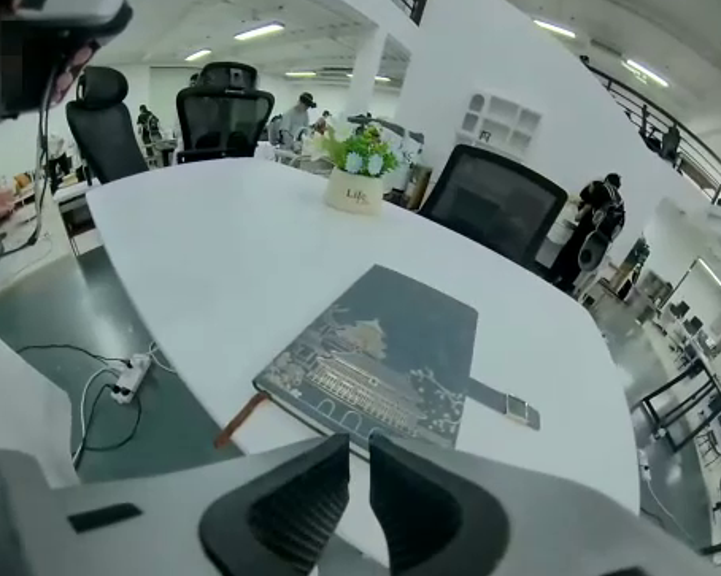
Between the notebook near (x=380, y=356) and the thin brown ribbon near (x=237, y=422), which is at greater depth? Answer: notebook
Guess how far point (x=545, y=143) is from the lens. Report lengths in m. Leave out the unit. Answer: 2.404
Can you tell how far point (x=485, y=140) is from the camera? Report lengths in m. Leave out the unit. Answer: 2.834
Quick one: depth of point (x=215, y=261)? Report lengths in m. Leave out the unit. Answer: 0.274
